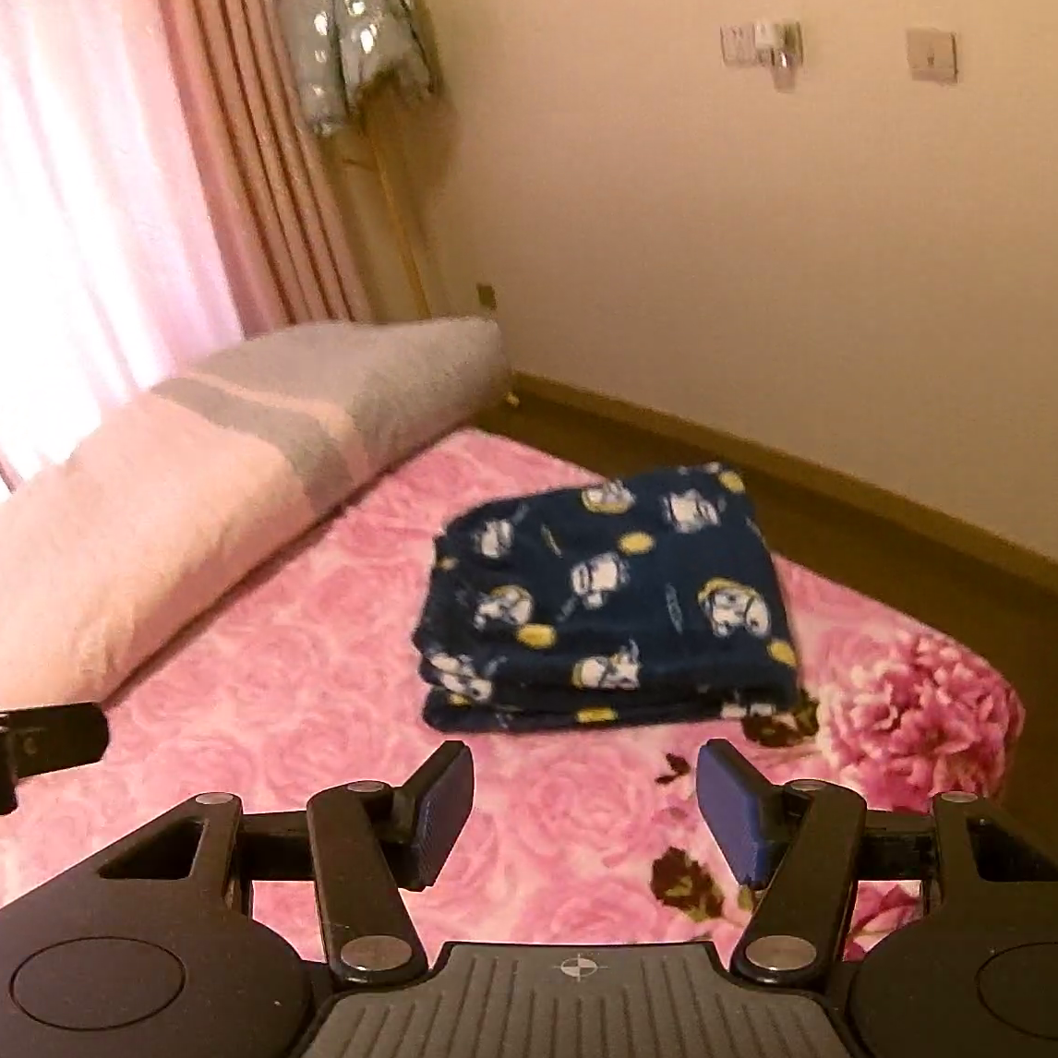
Teleop here, how wide is the garment at (x=623, y=602) so I can set the jaws? Reply in plain English.
Roughly 30.0 centimeters.
checking depth order, the pillow or the garment at (x=623, y=602) nearer the camera? Reply in plain English.
Pretty sure it's the garment.
what is distance between the garment at (x=623, y=602) and the bed cover at (x=294, y=690)
Reply in plain English.
About 33.2 centimeters.
depth of the bed cover
Reply in plain English.
I'd say 63.2 centimeters.
